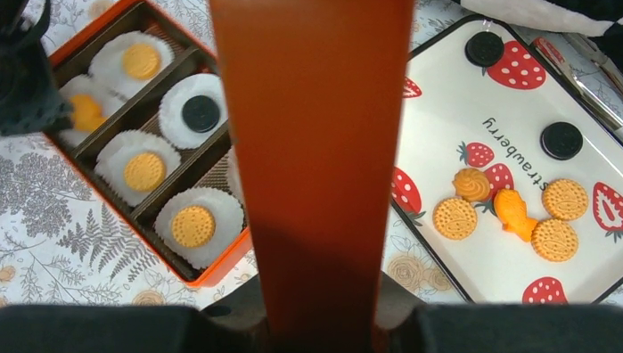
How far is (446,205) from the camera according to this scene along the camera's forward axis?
0.436 meters

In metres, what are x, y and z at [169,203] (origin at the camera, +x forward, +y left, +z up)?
(0.432, 0.157, -0.031)

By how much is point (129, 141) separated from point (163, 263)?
0.148m

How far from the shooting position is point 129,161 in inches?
17.46

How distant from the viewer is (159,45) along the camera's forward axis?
1.606ft

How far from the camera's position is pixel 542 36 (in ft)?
1.602

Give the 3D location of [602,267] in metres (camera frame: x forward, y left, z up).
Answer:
(0.414, -0.328, -0.103)

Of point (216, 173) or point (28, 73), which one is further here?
point (216, 173)

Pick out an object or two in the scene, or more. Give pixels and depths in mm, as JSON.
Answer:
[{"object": "strawberry tray", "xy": [442, 91], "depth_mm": 487}, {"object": "orange lid", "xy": [313, 135], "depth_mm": 53}]

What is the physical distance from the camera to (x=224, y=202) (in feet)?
1.423

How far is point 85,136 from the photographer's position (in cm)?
44.6

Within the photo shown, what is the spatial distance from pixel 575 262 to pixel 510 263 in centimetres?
7.4

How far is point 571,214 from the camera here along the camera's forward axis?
426mm

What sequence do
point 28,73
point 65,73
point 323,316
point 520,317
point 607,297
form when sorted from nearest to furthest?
point 520,317 → point 323,316 → point 28,73 → point 607,297 → point 65,73

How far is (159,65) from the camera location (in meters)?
0.480

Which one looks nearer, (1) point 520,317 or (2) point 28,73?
(1) point 520,317

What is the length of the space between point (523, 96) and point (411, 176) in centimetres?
18.2

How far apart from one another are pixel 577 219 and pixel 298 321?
47.4cm
